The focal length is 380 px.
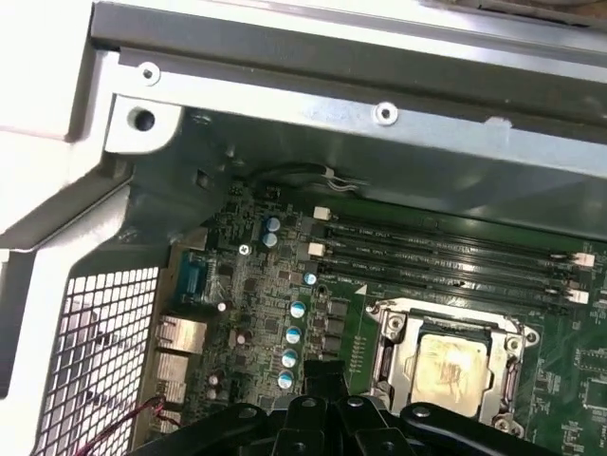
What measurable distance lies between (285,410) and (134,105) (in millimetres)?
92

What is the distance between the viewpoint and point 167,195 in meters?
0.120

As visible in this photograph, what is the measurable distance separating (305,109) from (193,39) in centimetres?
2.7

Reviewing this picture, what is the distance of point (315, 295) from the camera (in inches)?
8.79

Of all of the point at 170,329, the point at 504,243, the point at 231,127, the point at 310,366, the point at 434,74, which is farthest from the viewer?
the point at 504,243

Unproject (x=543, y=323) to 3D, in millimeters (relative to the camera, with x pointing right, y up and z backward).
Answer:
(144, -54, -220)

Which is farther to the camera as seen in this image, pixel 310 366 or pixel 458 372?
pixel 458 372

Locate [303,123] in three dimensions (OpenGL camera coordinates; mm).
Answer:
(1, 22, -77)

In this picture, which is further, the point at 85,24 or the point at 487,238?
the point at 487,238

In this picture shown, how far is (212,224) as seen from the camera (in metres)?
0.226

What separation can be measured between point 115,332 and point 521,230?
22.1 cm

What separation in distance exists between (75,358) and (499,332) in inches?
8.28

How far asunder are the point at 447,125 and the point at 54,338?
0.343 feet

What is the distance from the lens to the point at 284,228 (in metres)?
0.225

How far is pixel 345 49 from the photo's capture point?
0.247 ft

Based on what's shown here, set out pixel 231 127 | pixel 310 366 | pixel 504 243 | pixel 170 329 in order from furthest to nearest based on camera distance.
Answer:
pixel 504 243 → pixel 170 329 → pixel 310 366 → pixel 231 127

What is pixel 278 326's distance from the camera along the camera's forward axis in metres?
0.223

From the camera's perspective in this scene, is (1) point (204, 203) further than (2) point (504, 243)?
No

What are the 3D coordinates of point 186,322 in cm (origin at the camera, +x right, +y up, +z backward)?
(-6.0, -4.7, -19.5)

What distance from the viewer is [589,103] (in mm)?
74

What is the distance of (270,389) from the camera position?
222 mm

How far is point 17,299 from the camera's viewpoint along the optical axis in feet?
0.307

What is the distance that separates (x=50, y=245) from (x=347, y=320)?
6.49 inches
